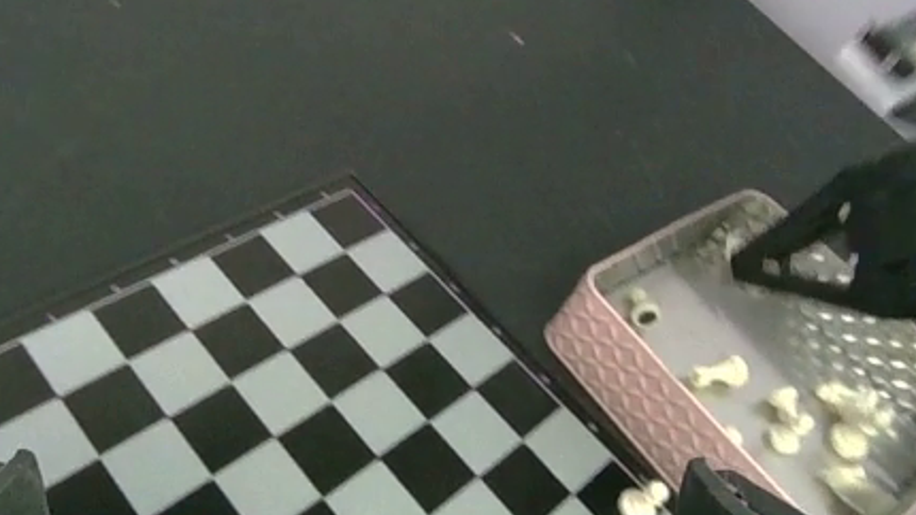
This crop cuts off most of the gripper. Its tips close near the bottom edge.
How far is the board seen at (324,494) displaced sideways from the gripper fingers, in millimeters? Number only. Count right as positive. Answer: -17
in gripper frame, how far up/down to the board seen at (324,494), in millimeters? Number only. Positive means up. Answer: -173
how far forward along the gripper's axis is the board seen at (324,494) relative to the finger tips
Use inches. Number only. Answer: 7.3
